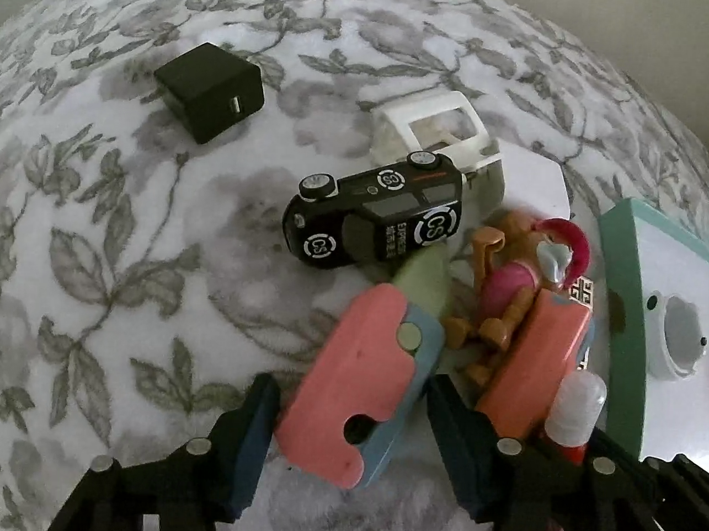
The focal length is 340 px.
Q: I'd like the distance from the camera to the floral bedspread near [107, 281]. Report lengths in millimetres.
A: About 123 millimetres from the camera.
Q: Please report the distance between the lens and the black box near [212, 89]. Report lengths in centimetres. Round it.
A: I'd say 12 centimetres.
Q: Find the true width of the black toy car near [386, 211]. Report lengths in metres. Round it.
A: About 0.03 metres.
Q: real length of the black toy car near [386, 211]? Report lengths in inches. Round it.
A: I'd put the black toy car near [386, 211] at 3 inches.
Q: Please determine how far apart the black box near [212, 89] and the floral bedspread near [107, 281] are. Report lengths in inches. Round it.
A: It's about 4 inches.
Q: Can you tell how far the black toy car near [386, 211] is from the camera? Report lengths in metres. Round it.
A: That's 0.11 metres.
